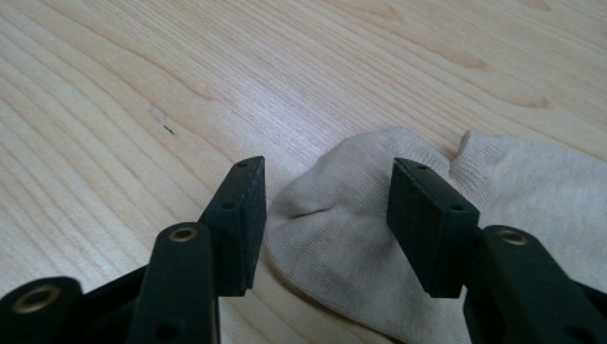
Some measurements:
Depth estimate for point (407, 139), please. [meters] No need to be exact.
0.12

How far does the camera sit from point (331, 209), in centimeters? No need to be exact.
11

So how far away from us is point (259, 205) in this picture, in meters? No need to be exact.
0.09

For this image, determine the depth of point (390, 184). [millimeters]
99

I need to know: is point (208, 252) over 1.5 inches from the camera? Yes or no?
Yes

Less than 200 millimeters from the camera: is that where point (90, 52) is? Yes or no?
Yes

